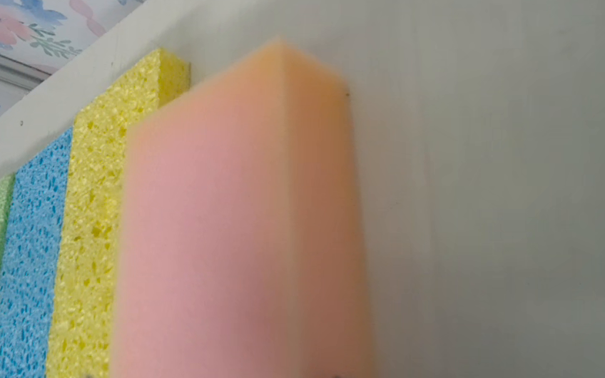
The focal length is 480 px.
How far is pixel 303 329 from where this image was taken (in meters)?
0.11

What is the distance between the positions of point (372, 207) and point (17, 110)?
33.0 cm

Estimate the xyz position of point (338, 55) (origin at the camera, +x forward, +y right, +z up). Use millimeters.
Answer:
(144, 9, 38)

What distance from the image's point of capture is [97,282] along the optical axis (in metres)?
0.18

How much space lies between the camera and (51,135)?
284 mm

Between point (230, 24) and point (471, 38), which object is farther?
point (230, 24)

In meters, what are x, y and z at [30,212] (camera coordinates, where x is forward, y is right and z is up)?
(0.238, -0.146, -0.012)

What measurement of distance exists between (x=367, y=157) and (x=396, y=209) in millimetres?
16

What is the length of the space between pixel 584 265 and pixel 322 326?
0.164ft

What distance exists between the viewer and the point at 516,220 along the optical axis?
0.11m

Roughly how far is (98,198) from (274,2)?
0.338 ft

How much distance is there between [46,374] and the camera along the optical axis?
0.622ft

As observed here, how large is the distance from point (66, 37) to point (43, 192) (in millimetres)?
462

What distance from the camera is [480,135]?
11.4 cm

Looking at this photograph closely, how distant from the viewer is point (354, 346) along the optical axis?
0.381 feet

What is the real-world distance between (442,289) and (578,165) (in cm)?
3.5

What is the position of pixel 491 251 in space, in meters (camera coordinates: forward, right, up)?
(0.109, 0.037, -0.011)

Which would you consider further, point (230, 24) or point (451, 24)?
point (230, 24)

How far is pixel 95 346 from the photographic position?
0.563 ft

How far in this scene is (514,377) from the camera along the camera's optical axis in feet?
0.34

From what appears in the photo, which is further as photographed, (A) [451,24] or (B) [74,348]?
(B) [74,348]
